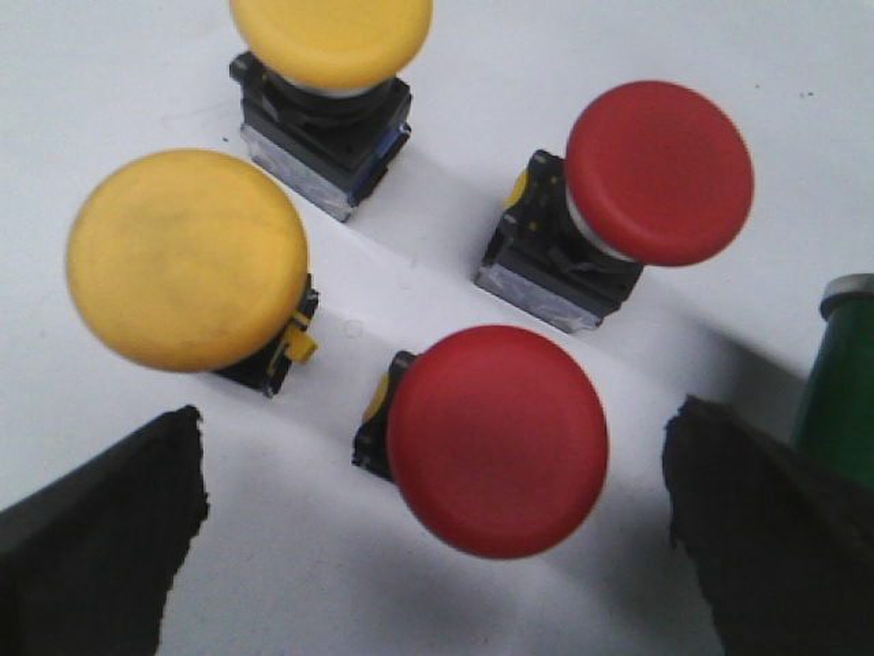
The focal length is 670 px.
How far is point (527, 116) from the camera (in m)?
0.21
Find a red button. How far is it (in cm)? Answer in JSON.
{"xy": [499, 427], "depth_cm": 11.2}
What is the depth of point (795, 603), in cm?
7.5
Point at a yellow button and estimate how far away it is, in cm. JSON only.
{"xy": [186, 256], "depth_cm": 11.1}
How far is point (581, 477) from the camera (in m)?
0.11
